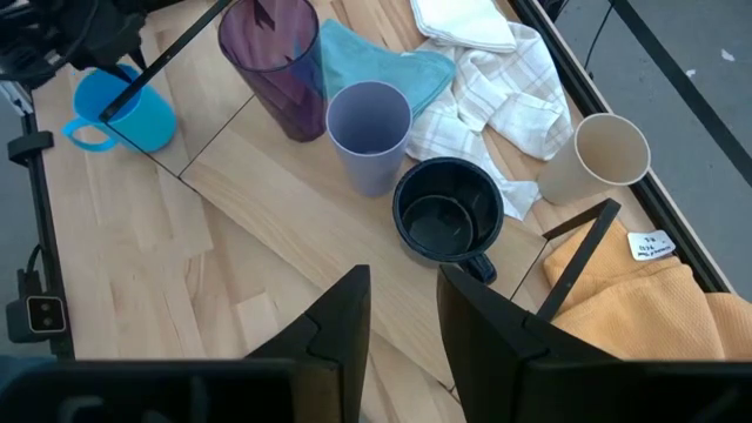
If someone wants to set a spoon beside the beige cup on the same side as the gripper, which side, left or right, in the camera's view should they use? left
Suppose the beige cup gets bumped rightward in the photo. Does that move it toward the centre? no
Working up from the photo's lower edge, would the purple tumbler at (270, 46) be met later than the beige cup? yes
